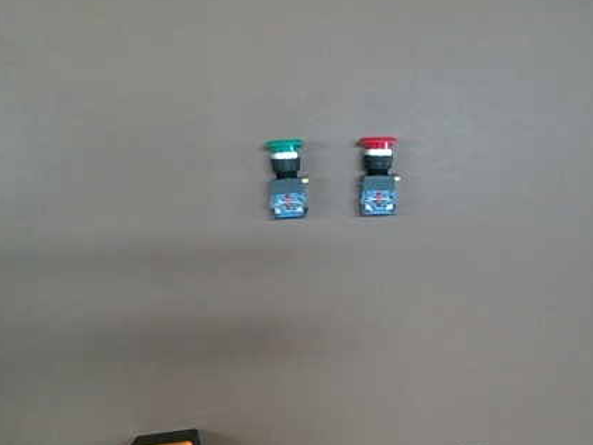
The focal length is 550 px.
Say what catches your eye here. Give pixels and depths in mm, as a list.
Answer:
- red button (373, 175): 551 mm
- green button (285, 176): 559 mm

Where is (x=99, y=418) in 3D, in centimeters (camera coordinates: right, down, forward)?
(-22.0, 22.1, 61.0)

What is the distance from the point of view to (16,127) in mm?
590

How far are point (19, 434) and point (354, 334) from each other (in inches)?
15.55

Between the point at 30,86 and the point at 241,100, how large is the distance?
0.711ft

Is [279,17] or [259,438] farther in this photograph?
[259,438]

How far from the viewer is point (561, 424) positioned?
1.902 ft

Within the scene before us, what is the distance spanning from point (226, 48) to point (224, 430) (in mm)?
410

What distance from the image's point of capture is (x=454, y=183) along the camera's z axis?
1.860ft

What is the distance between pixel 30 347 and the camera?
23.94 inches

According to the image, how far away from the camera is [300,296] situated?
0.586m

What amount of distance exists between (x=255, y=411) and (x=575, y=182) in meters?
0.427

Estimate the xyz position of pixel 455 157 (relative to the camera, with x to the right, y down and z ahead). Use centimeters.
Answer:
(16.7, -6.8, 56.5)

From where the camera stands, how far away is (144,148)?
58.3cm

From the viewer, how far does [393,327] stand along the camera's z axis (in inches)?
22.94

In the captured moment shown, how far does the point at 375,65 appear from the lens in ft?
1.846

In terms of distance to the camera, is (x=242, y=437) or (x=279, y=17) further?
(x=242, y=437)
